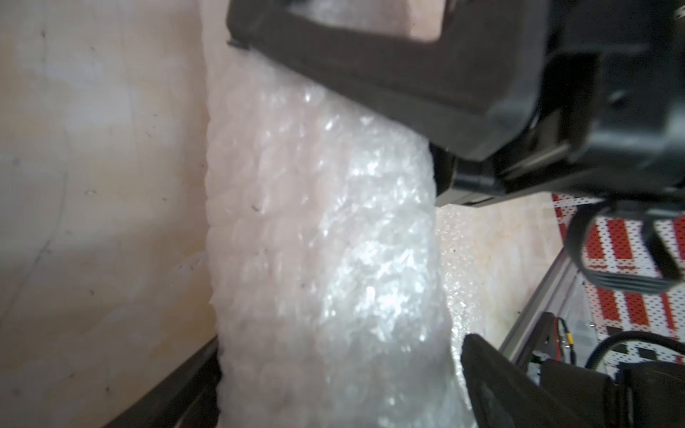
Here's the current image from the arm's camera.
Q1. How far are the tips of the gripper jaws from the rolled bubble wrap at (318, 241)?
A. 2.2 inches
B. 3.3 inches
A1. A. 2.2 inches

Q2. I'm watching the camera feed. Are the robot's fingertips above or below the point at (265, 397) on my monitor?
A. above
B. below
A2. A. above

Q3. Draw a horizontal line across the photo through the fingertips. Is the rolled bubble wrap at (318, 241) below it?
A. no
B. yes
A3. A. no

